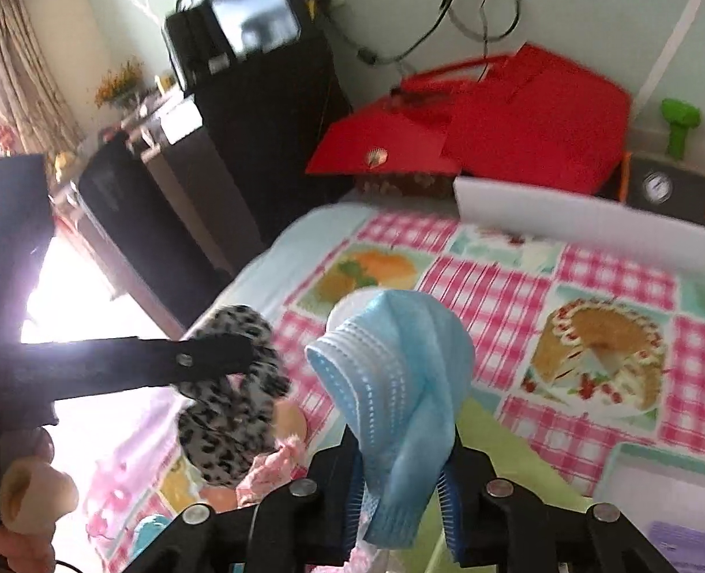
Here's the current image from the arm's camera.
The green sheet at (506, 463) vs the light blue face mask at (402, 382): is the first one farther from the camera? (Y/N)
Y
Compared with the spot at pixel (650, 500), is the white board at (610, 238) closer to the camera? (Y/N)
N
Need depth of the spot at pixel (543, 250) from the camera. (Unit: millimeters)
That's 322 millimeters.
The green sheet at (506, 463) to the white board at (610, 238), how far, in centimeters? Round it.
It comes to 28 centimeters.
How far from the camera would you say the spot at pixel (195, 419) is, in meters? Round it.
That's 0.15 meters.
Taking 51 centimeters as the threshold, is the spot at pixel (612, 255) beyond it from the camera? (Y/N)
N
